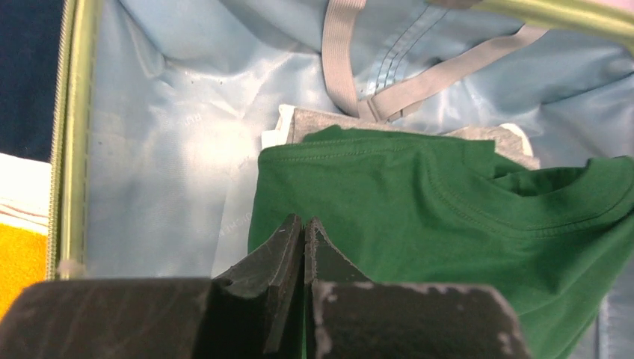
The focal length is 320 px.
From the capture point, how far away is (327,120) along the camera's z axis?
222 mm

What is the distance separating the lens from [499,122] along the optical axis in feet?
1.118

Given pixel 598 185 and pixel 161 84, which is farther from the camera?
pixel 161 84

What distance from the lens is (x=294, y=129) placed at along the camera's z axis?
215 mm

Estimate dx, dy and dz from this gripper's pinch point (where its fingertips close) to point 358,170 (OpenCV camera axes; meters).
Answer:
(0.031, -0.025, 0.045)

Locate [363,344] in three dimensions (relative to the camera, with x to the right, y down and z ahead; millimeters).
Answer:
(4, 15, 30)

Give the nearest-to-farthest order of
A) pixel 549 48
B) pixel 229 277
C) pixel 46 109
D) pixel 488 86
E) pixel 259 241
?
pixel 229 277 → pixel 259 241 → pixel 46 109 → pixel 549 48 → pixel 488 86

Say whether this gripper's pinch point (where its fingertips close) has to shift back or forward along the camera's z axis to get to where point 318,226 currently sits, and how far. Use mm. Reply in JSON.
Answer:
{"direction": "back", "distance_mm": 23}

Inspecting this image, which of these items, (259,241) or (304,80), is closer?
(259,241)

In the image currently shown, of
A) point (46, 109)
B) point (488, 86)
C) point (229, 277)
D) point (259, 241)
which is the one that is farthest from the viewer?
point (488, 86)

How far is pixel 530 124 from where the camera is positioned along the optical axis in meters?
0.347

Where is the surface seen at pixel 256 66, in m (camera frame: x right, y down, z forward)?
(-0.048, -0.096, 0.264)

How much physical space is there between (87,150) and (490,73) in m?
0.320

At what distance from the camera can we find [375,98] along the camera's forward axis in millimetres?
294

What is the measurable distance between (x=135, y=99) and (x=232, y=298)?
0.676 ft

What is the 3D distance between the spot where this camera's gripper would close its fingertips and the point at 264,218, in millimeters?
50

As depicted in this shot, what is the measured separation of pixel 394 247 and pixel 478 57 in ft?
0.597

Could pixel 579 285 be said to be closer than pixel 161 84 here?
Yes

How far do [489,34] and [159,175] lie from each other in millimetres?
273

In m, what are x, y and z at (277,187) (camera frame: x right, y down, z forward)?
(-0.022, 0.002, 0.186)

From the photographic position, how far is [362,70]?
0.942 ft

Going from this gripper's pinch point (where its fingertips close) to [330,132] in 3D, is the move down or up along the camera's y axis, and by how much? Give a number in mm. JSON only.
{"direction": "up", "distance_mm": 49}

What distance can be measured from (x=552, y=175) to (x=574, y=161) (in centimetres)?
12.4

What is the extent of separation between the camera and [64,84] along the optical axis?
0.448 ft

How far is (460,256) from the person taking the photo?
216mm

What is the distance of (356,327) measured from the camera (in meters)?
0.031

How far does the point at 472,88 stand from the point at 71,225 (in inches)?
13.18
